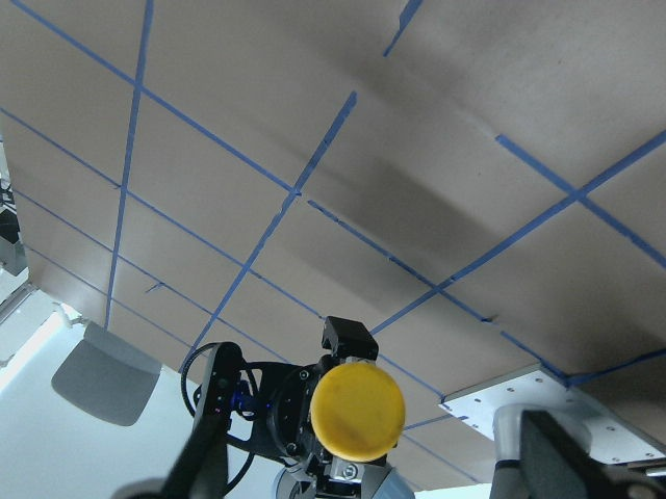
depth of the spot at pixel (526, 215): 52.5 cm
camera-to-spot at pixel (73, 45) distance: 60.0 cm
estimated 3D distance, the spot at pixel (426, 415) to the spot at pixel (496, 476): 24.1 cm
